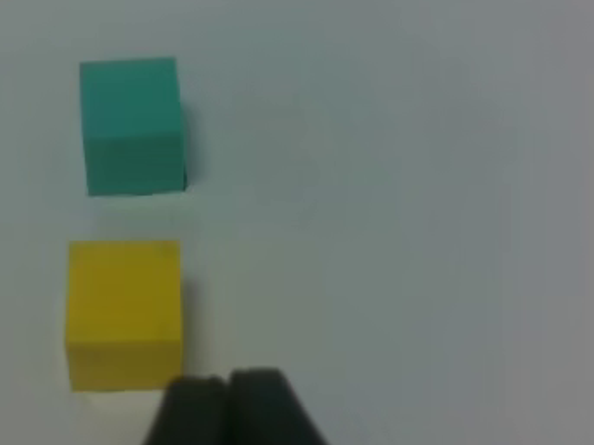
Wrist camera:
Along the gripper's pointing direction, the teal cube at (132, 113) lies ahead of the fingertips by 29.3 cm.
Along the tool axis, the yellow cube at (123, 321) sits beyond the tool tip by 21.3 cm.
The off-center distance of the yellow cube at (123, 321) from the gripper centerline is 1.7 cm to the left.
